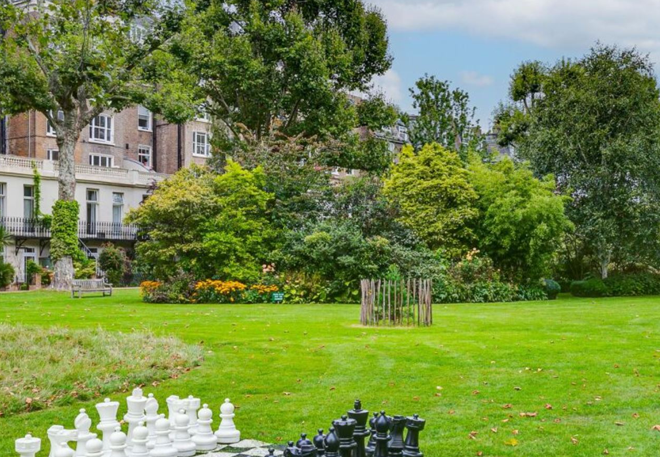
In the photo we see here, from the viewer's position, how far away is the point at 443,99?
4314 cm

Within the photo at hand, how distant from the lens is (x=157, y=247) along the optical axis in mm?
28179

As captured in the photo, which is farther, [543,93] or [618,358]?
[543,93]

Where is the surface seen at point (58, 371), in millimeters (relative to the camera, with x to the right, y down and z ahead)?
(-3820, 2010, 10597)

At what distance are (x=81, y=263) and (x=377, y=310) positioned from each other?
23.4 metres

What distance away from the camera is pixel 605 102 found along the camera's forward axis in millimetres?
32771

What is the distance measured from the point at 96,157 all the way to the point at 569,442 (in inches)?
2006

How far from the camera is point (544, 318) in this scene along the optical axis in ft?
67.2

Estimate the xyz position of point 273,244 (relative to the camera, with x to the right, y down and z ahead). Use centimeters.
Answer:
(-216, 61, 2905)

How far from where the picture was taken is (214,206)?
27.9 m

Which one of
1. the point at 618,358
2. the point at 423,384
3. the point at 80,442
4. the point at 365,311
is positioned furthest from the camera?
the point at 365,311

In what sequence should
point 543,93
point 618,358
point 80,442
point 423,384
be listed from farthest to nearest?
point 543,93
point 618,358
point 423,384
point 80,442

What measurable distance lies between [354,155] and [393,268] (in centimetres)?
1498

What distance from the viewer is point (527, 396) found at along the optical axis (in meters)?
10.0

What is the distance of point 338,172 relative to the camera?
57709 mm

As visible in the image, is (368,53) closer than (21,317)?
No

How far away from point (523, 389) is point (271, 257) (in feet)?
60.4

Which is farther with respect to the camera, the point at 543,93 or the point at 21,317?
the point at 543,93

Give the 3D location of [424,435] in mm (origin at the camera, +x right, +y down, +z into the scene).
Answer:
(986, 2158, 7818)

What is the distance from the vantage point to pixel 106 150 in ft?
180

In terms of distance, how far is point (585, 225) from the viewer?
107 feet

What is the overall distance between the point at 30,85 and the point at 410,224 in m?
16.9

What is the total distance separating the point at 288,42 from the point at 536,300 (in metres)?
17.5
